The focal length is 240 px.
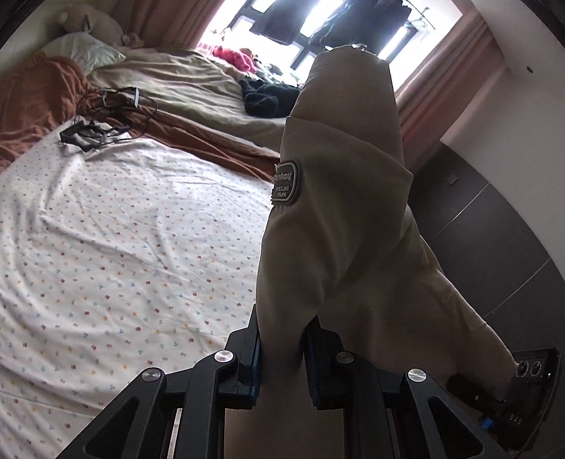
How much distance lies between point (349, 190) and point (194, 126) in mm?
773

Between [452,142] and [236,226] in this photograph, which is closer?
[236,226]

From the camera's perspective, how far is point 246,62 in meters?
1.31

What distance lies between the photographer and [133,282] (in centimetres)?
32.0

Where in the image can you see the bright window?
(319,13)

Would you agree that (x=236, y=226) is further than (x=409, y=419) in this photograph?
Yes

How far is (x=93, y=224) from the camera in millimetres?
330

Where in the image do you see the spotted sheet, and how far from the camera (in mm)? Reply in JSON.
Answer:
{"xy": [105, 250], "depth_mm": 319}

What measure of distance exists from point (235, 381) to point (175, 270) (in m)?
0.36

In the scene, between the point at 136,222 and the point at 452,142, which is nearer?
the point at 136,222

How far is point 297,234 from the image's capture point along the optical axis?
3.77 inches

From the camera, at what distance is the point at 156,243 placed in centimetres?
39.8

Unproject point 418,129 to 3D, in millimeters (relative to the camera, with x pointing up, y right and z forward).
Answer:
(778, 1021, 1491)

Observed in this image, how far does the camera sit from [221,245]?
49.4 centimetres

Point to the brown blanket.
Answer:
[20, 107]

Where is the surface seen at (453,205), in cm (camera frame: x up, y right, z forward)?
(20.5, 127.8, 145.9)

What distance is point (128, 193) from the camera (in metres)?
0.43

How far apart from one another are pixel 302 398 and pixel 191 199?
523 mm

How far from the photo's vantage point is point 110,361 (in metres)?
0.21

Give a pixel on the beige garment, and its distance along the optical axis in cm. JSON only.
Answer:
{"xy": [339, 220], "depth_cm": 10.0}

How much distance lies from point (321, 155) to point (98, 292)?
1.173 feet
